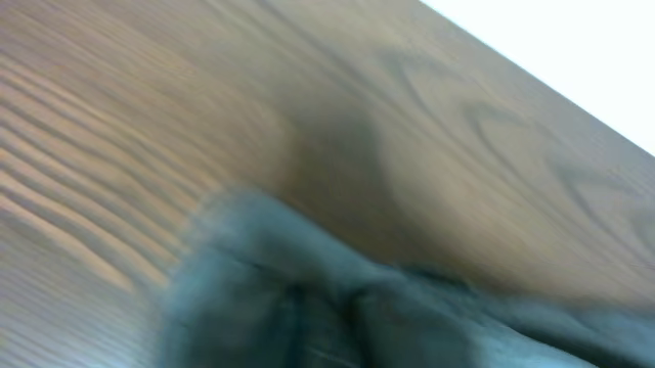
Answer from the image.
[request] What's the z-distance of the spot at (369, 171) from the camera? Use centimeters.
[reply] Roughly 25.2 cm.
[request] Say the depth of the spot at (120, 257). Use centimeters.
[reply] Looks like 18.4 cm.
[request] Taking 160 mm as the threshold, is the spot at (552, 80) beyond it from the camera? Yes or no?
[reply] Yes
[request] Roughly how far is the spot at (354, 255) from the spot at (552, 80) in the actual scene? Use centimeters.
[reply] It's about 29.9 cm.
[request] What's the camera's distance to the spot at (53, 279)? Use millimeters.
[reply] Approximately 171 mm.
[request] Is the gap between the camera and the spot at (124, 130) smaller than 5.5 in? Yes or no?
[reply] No
